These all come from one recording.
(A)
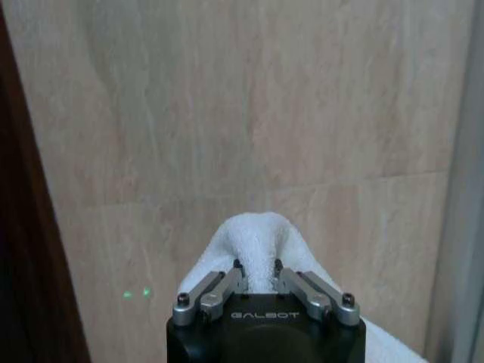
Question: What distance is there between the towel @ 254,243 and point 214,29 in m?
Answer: It comes to 0.243 m.

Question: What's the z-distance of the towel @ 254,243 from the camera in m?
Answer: 0.185 m.

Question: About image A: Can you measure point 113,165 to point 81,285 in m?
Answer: About 0.177 m apart.

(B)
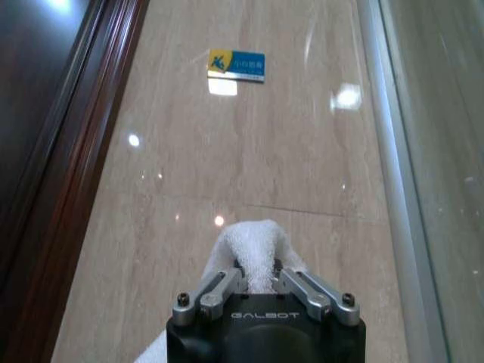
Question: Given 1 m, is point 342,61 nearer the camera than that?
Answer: Yes

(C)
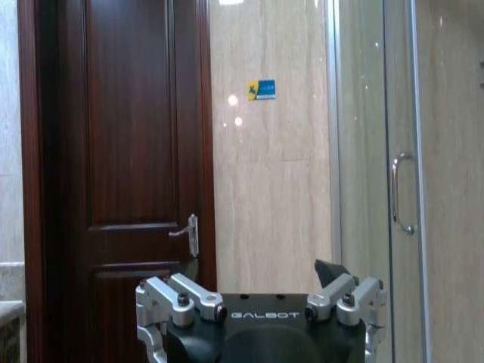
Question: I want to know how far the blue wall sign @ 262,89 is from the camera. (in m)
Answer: Depth: 1.058 m.

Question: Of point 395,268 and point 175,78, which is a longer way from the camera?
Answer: The farther one is point 175,78.

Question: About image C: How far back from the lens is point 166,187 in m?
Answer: That's 1.140 m.

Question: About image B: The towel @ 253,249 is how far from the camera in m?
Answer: 0.185 m.

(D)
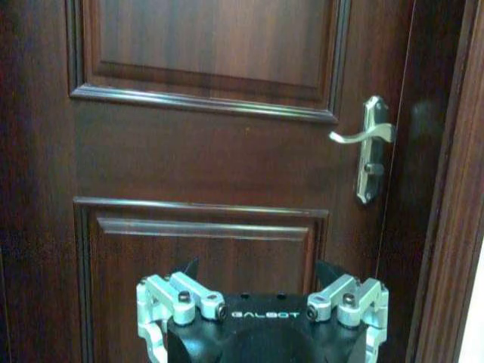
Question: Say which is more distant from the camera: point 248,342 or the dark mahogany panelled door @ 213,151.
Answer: The dark mahogany panelled door @ 213,151.

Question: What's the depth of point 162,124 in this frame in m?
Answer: The camera is 0.395 m from point 162,124.

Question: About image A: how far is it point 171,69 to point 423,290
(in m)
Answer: 0.496 m or so.

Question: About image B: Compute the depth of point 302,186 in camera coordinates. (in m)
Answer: 0.424 m, roughly.

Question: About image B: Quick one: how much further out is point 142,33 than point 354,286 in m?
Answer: It's 0.169 m farther away.

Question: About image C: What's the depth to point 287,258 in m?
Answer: Approximately 1.033 m.

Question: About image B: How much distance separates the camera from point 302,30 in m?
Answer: 0.559 m, roughly.

